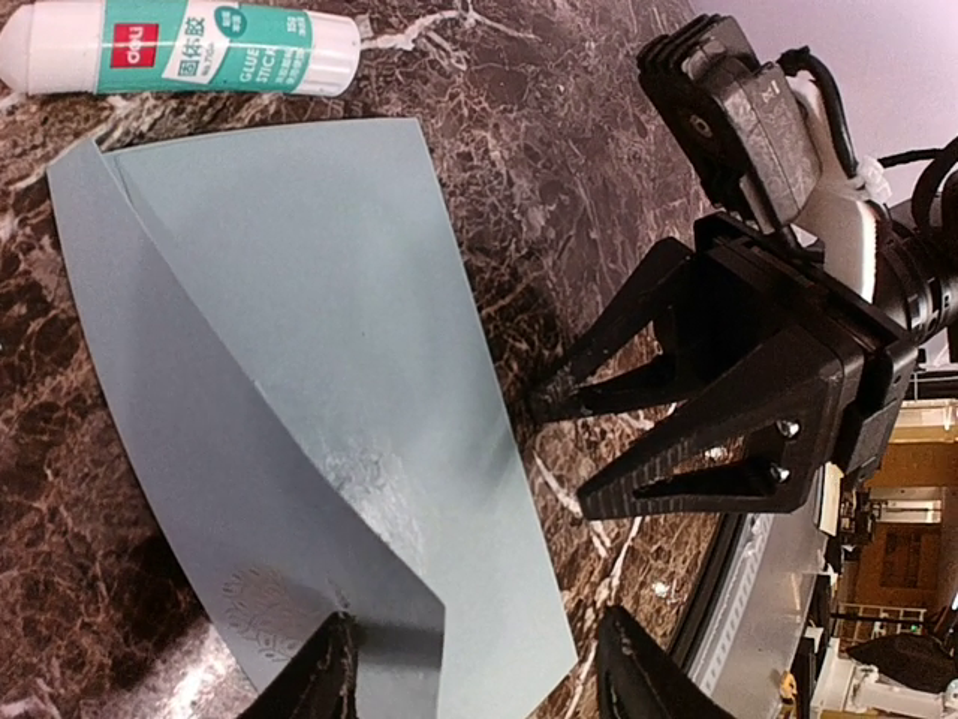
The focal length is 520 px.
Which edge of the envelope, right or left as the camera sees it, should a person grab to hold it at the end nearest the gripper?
Right

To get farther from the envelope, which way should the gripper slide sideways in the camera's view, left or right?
Right

